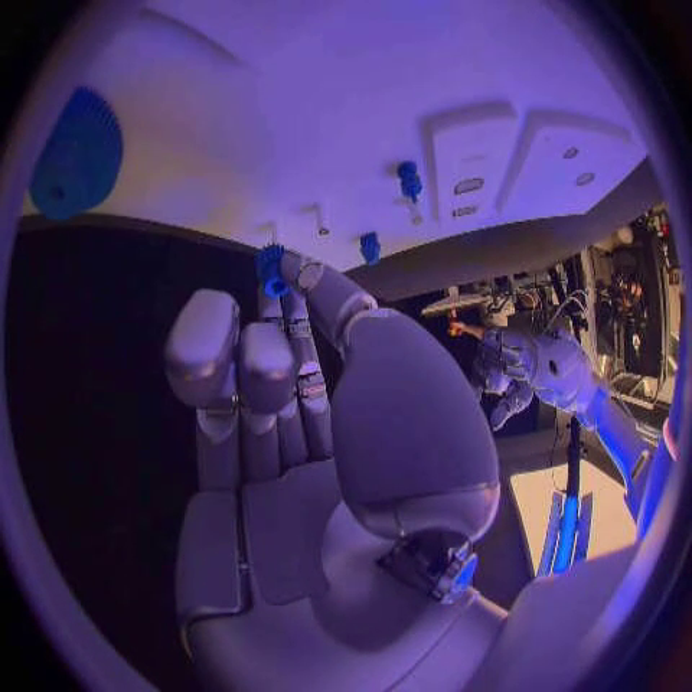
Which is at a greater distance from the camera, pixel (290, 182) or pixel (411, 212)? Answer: pixel (411, 212)
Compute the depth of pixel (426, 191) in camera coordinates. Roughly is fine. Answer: 5 inches
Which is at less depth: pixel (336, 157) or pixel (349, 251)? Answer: pixel (336, 157)
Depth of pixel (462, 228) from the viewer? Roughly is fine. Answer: 7 inches
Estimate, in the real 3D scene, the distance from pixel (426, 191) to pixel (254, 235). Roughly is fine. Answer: 6 inches
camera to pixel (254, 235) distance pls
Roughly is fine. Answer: 6 inches
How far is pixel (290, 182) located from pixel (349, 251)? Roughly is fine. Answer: 5 inches
